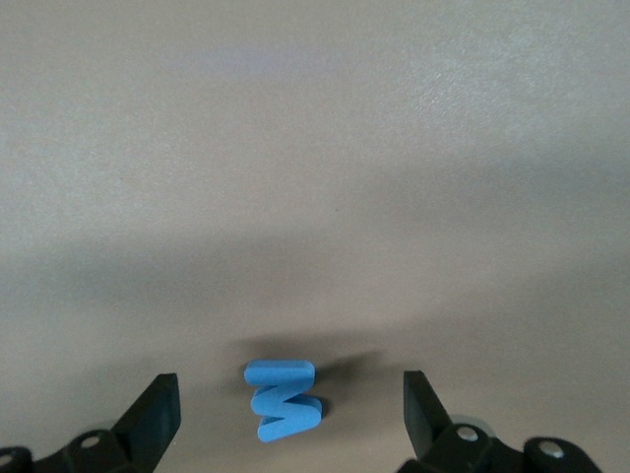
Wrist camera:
The camera sees point column 427, row 367 at a depth of 18.0 centimetres.
Straight-line distance, point column 419, row 286 to point column 243, row 444: 11.7 centimetres.
Point column 389, row 313 and point column 466, row 138 sit about 8.5 centimetres from each other.
A string stretched from point column 414, row 396 to point column 427, row 367 would measure 5.3 centimetres.
